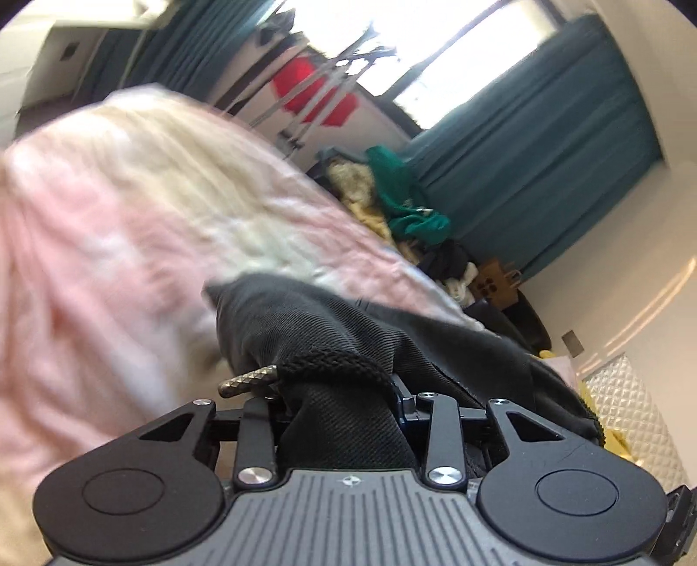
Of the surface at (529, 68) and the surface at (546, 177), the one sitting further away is the surface at (546, 177).
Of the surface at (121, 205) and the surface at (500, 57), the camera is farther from the surface at (500, 57).
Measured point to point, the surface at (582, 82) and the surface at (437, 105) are 1.0 m apart.
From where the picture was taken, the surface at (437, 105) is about 1.7 m away.
